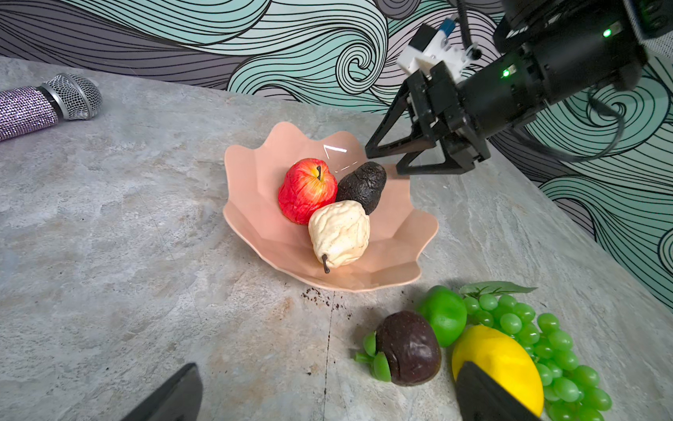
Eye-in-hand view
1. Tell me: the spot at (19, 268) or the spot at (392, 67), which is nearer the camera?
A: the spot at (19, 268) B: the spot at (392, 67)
A
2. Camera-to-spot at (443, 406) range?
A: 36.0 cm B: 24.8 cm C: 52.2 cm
B
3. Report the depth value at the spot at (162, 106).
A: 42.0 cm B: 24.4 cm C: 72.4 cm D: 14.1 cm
A
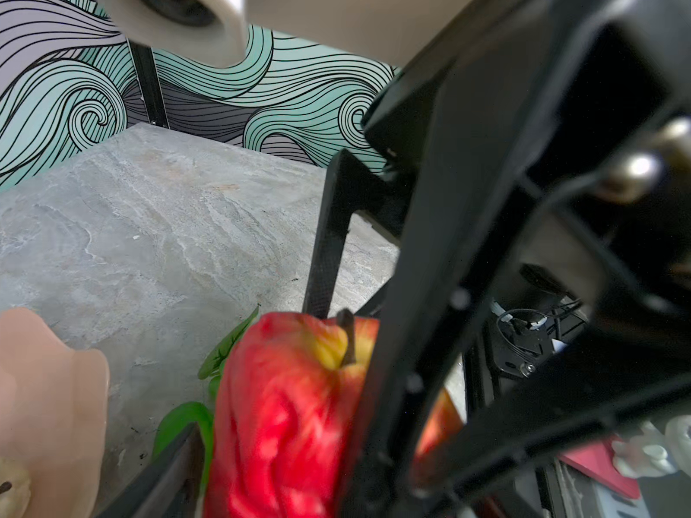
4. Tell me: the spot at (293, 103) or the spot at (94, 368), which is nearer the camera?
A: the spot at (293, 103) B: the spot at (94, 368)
B
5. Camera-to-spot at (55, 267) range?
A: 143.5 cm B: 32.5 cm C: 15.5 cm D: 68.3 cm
B
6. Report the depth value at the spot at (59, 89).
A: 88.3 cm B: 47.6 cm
B
